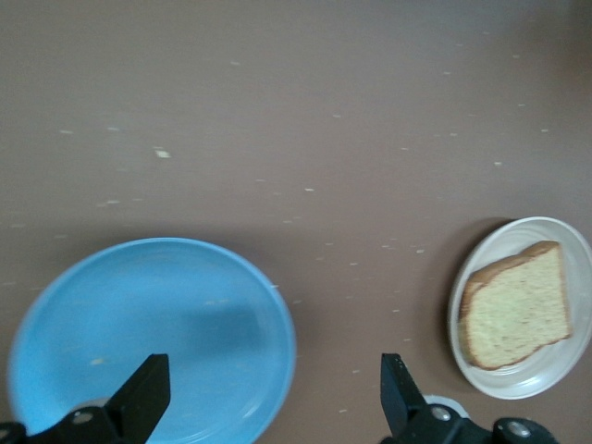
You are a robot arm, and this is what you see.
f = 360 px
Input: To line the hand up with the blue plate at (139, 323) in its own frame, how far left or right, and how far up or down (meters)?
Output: left: 0.116 m and down: 0.024 m
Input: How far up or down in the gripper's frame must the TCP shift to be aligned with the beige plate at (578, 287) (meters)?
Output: down: 0.029 m
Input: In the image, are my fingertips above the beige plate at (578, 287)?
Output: no
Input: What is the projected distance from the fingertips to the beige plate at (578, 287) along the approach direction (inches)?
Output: approximately 9.5 in
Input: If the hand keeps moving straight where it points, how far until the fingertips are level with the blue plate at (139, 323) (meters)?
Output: approximately 0.114 m
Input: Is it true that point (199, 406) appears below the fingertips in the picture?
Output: yes
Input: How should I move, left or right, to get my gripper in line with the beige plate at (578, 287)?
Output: right
